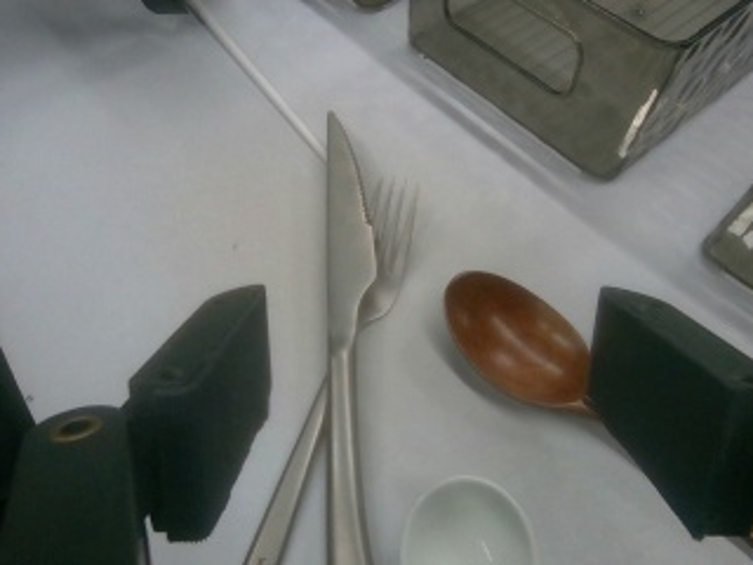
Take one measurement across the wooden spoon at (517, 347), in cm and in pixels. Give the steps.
True size ≈ 4.0 cm
Opposite edges: (492, 384), (549, 304)
Size in pixels = √((549 - 492)² + (384 - 304)²) = 98 px
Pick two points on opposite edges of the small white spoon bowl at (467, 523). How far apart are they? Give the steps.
True size ≈ 3.7 cm
Opposite edges: (408, 520), (525, 520)
Size in pixels = 525 - 408 = 117 px
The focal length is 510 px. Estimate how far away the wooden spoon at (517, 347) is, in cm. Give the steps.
Depth = focal length · true size / size in pixels = 510 · 4.0 / 98 = 20.8 cm
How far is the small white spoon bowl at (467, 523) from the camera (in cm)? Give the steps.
Depth = focal length · true size / size in pixels = 510 · 3.7 / 117 = 16.1 cm
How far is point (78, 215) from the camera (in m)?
0.248
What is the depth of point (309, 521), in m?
0.179
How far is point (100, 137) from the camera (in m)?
0.274
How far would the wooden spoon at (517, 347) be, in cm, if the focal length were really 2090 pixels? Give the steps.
Depth = focal length · true size / size in pixels = 2090 · 4.0 / 98 = 85.3 cm
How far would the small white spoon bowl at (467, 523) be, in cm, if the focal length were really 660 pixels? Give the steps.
Depth = focal length · true size / size in pixels = 660 · 3.7 / 117 = 20.9 cm
